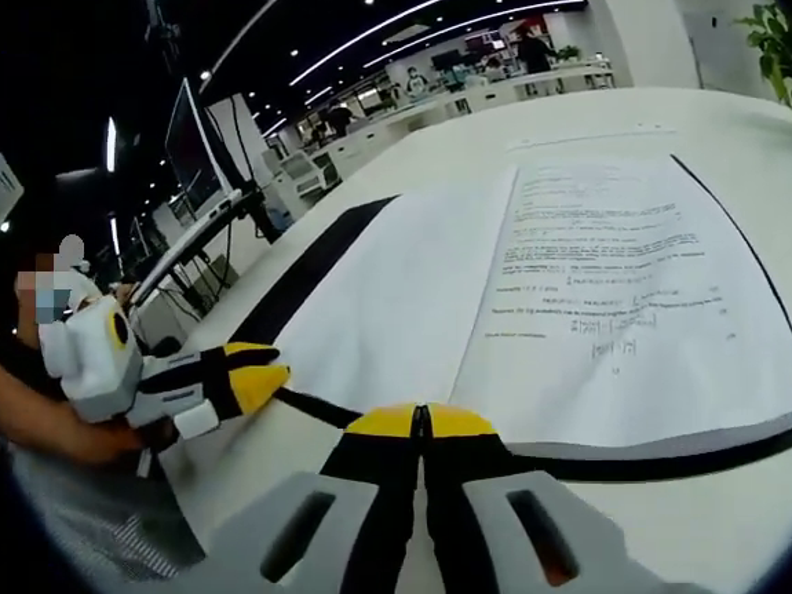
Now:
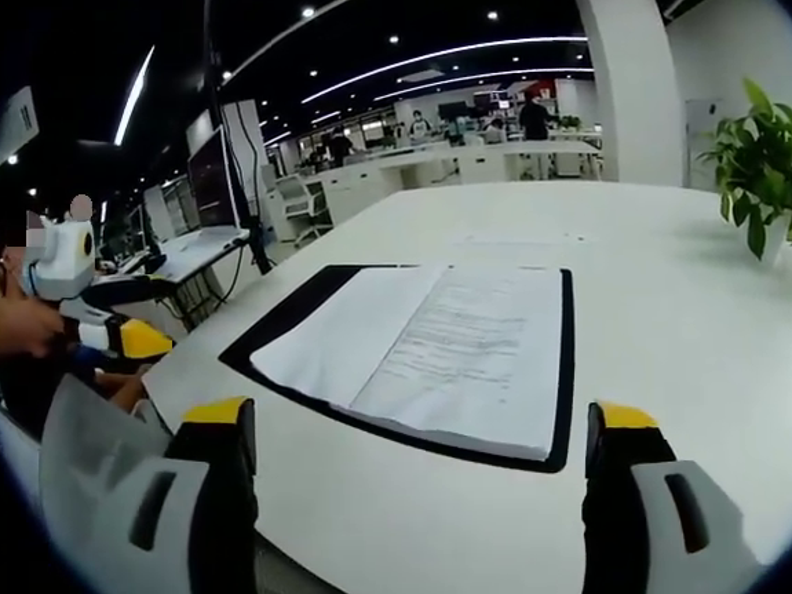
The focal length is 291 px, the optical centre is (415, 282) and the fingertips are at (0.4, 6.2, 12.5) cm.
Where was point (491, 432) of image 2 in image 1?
[753, 402]
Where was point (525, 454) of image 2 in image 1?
[788, 424]
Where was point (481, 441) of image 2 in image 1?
[746, 429]
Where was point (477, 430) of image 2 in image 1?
[733, 410]
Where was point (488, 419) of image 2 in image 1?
[736, 378]
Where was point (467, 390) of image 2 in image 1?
[671, 332]
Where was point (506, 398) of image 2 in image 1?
[734, 331]
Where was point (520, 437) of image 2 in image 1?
[788, 400]
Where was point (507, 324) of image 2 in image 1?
[658, 215]
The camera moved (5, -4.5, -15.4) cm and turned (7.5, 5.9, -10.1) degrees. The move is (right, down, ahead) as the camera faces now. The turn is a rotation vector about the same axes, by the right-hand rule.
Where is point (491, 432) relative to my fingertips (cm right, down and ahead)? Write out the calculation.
Same point in image 1: (753, 402)
Lens distortion: too large to triangulate
Estimated depth ~ 20.1 cm
Right of the camera ~ 5.9 cm
Down from the camera ~ 11.7 cm
From the fingertips = (right, down, depth) - fingertips = (5.9, 11.7, 20.1) - (0.4, 6.2, 12.5) = (5.5, 5.5, 7.6) cm
Between the fingers? no
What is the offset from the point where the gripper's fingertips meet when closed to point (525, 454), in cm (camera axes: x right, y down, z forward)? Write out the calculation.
Same point in image 1: (788, 424)
Lens distortion: too large to triangulate
Estimated depth ~ 18.4 cm
Right of the camera ~ 8.4 cm
Down from the camera ~ 13.2 cm
From the fingertips = (right, down, depth) - fingertips = (8.4, 13.2, 18.4) - (0.4, 6.2, 12.5) = (8.0, 7.0, 5.9) cm
Between the fingers? no
